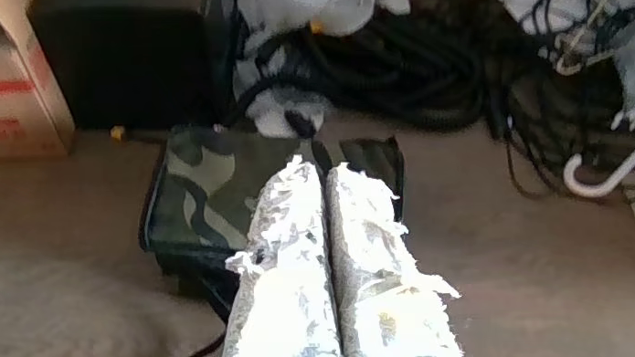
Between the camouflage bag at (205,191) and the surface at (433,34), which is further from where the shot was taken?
the surface at (433,34)
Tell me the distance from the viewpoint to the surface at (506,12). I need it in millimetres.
around 1149 millimetres
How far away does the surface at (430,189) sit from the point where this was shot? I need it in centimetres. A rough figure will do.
around 93 centimetres
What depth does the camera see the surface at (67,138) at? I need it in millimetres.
around 967 millimetres
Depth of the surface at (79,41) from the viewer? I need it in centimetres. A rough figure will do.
around 85 centimetres
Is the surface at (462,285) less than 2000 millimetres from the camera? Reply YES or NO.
YES
